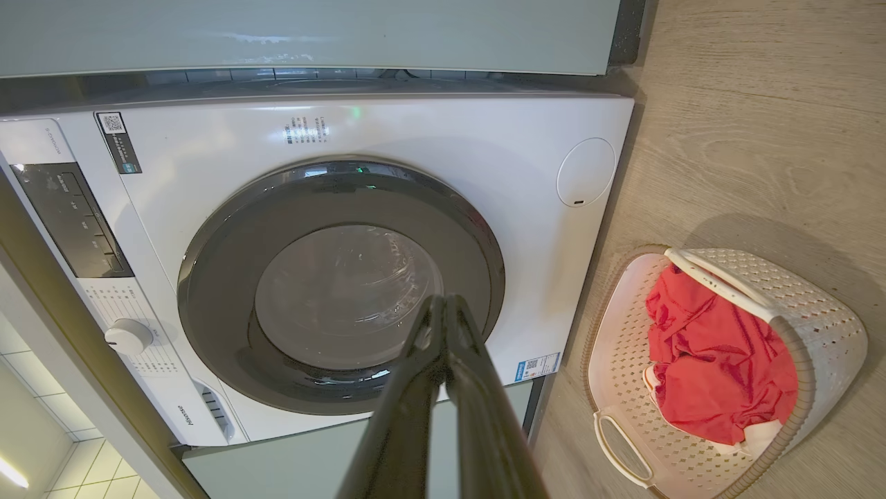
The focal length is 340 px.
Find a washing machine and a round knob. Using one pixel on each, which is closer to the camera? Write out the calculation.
Washing machine: pixel (259, 212), depth ≈ 40.6 cm
Round knob: pixel (127, 337), depth ≈ 46.1 cm
Comparison: 40.6 < 46.1
Answer: washing machine
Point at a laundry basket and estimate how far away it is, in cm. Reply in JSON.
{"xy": [617, 351], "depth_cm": 50.8}
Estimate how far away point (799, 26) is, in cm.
33.0
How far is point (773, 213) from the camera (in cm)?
38.1
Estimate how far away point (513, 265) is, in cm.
60.2
